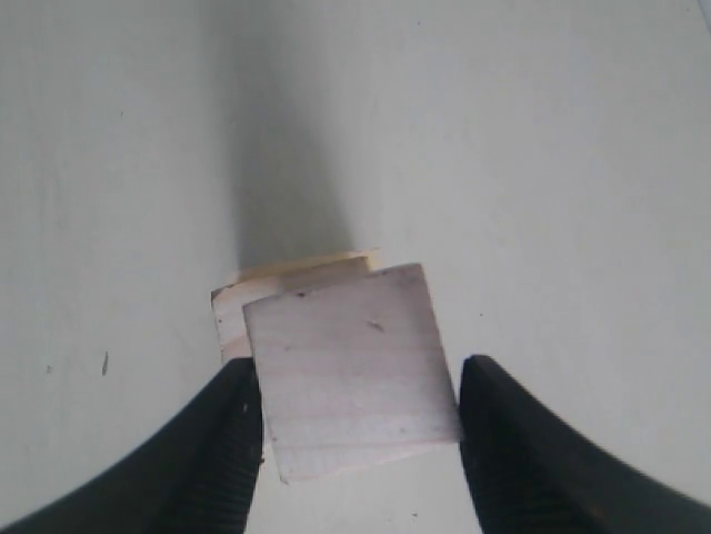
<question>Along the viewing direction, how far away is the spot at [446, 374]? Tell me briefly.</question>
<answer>Depth: 0.119 m.</answer>
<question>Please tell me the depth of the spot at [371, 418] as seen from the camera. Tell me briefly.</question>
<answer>0.118 m, roughly.</answer>
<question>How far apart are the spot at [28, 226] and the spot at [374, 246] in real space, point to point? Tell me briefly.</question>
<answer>It comes to 0.225 m.</answer>
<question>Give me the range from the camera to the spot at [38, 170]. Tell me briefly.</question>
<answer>0.364 m from the camera.</answer>
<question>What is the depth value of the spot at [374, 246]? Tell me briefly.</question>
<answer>Its depth is about 0.372 m.</answer>
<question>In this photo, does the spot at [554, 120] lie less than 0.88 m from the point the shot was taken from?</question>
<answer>Yep</answer>
